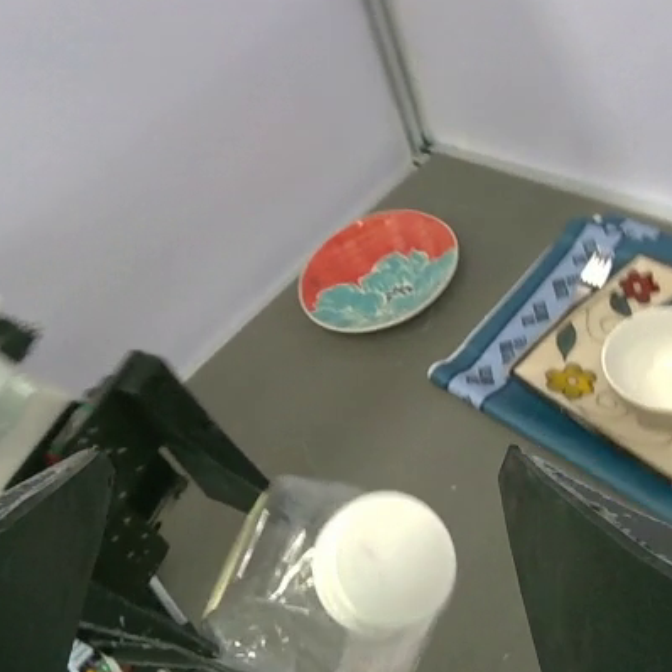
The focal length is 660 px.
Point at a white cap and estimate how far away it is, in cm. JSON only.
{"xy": [384, 561], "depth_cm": 19.6}
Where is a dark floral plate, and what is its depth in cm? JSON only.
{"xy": [561, 367], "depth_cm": 69.1}
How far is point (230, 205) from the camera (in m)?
0.917
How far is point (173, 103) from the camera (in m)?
0.809
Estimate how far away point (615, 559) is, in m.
0.093
